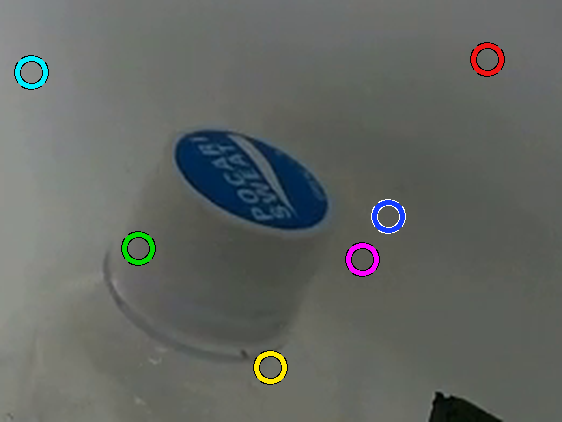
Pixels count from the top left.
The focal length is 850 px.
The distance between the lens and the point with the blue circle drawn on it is 16.4 cm.
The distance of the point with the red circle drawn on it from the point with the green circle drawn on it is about 7.2 cm.
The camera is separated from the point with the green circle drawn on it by 16.5 cm.
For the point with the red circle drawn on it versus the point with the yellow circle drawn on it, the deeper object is the point with the yellow circle drawn on it.
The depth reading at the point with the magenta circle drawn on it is 16.9 cm.
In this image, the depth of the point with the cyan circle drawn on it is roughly 15.3 cm.
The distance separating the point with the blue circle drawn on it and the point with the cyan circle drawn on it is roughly 7.1 cm.
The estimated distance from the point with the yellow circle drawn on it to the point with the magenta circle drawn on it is 3.5 cm.
